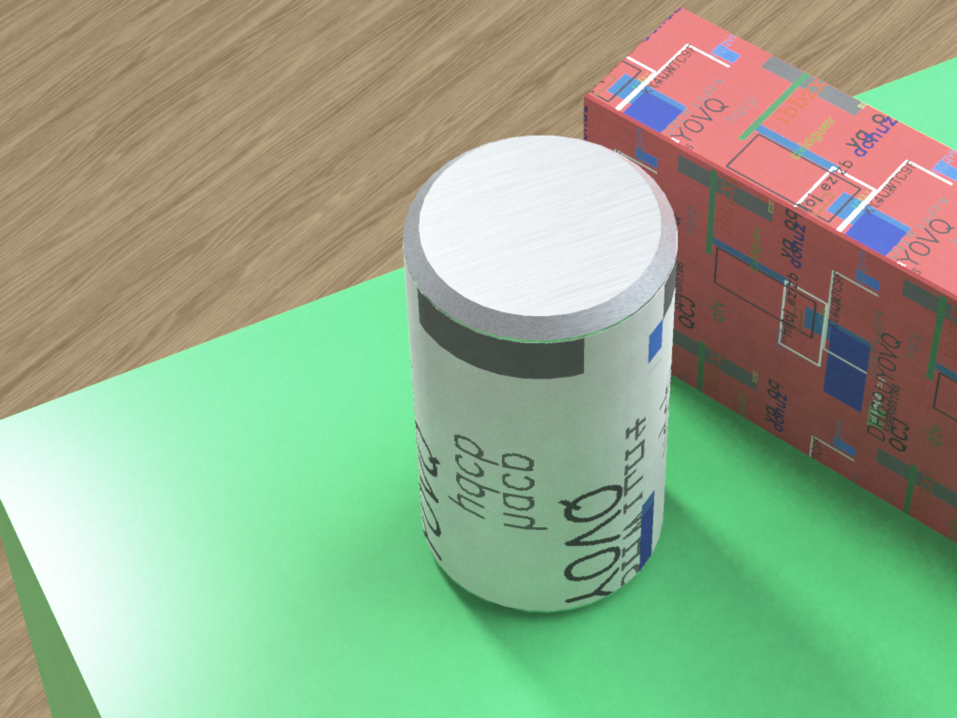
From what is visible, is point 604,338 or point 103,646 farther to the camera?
point 103,646

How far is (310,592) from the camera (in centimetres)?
71.3

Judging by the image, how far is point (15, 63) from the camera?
2661mm

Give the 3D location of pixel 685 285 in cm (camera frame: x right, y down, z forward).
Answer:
(5.7, -2.0, 72.3)

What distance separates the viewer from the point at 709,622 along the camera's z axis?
0.704 m

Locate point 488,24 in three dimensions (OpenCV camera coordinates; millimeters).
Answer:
(10, -339, 2680)

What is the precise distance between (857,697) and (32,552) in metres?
0.227

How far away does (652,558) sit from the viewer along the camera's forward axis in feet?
2.354

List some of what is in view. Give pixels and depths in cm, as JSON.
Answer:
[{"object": "can", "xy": [541, 367], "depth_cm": 62.2}]

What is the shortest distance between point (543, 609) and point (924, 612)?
102 mm

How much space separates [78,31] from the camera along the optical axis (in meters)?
2.688

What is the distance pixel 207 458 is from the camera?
0.743 meters

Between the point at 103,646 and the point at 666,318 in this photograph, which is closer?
the point at 666,318

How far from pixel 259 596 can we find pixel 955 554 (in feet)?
0.620

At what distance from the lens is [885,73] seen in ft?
8.607

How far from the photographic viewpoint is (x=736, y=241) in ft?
2.279

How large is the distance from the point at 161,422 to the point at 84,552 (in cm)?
4.8
